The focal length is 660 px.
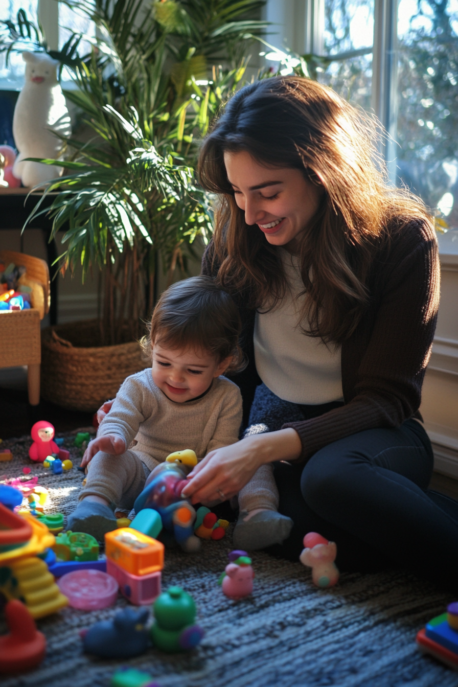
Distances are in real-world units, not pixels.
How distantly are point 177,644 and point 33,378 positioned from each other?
46.6 inches

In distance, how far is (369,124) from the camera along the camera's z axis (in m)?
1.51

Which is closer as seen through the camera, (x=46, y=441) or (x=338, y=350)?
(x=338, y=350)

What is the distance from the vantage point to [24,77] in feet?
7.30

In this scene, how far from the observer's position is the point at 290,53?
2225mm

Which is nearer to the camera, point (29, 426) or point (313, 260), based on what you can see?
point (313, 260)

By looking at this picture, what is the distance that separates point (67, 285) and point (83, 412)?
674mm

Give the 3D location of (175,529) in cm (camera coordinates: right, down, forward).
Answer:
(-9, 33, 116)

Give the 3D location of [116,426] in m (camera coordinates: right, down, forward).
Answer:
(-0.22, 0.16, 1.28)

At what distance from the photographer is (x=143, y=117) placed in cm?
198

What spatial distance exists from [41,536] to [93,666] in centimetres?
21

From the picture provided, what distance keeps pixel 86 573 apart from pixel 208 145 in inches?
32.1

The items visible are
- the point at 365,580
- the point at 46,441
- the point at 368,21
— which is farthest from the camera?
the point at 368,21

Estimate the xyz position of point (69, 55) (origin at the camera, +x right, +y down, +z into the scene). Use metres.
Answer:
(-0.50, -0.91, 2.09)

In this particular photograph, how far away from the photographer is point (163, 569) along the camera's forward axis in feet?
3.73

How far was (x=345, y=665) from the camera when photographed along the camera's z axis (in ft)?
2.93

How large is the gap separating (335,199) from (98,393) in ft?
3.76

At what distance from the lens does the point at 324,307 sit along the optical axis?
4.31 ft

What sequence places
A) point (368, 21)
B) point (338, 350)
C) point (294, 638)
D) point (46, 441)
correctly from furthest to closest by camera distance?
point (368, 21), point (46, 441), point (338, 350), point (294, 638)

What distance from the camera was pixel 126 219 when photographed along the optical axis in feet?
5.82

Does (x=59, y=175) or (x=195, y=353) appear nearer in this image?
(x=195, y=353)

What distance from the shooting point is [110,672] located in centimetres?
84

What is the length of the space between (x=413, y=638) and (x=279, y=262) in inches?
30.4
